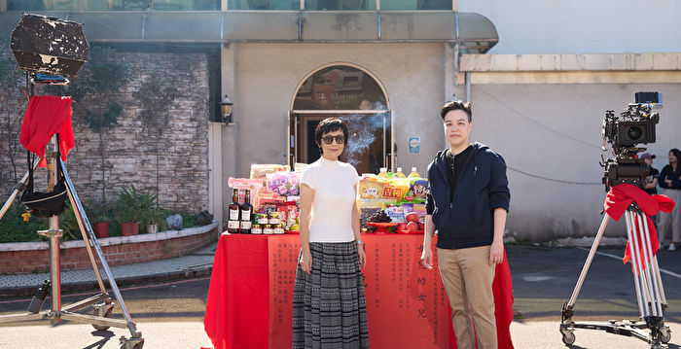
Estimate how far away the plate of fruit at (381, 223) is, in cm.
462.9
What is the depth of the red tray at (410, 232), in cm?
452.0
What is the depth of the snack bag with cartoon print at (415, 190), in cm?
492.6
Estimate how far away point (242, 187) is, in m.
4.79
